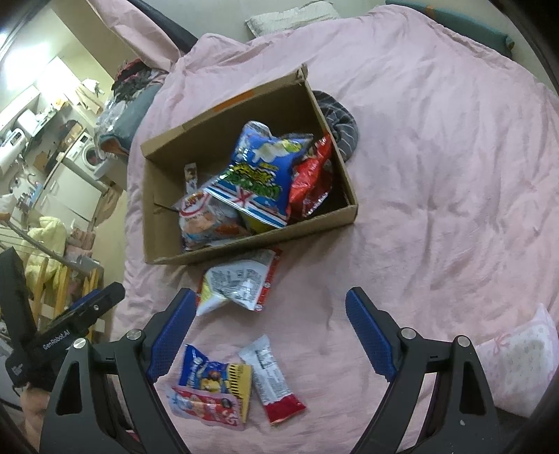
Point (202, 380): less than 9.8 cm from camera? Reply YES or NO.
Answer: NO.
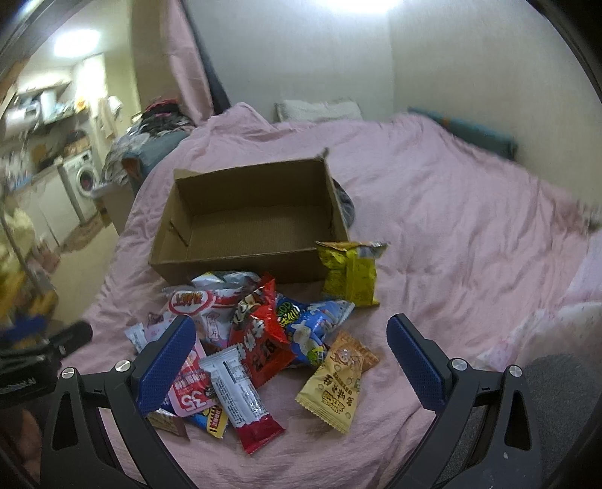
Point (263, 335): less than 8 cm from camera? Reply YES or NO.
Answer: NO.
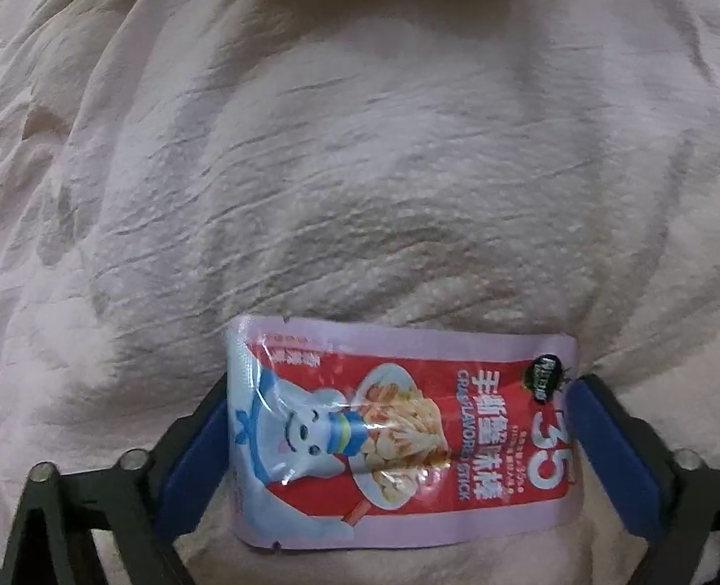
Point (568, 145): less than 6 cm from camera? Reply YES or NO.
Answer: NO.
